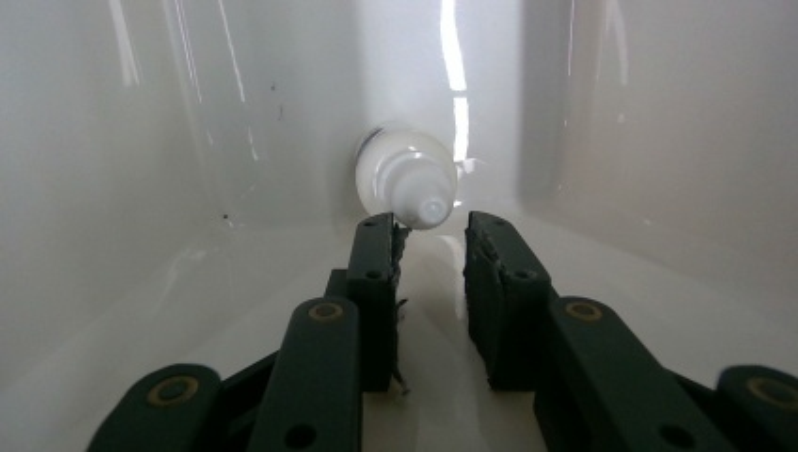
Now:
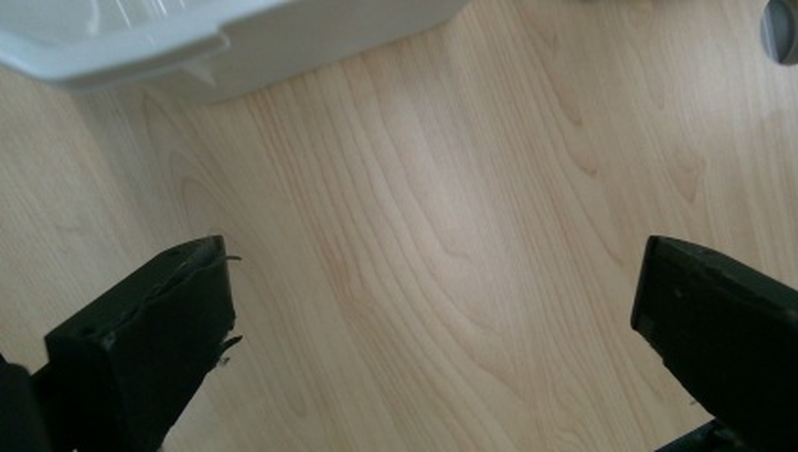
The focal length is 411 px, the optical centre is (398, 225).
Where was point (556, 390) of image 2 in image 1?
out of view
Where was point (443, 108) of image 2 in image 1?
hidden
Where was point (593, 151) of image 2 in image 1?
hidden
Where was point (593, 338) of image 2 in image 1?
out of view
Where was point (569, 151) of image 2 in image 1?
hidden
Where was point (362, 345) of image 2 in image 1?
out of view
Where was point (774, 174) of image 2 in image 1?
out of view
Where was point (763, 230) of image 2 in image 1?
out of view
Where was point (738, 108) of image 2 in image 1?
out of view
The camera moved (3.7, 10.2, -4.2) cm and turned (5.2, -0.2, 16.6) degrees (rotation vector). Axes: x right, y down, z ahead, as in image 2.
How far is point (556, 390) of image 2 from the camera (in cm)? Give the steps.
In image 1: out of view, so can't triangulate
Depth by eye ≈ 27.8 cm
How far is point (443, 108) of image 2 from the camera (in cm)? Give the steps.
In image 1: hidden, so can't triangulate
Depth by eye ≈ 23.4 cm
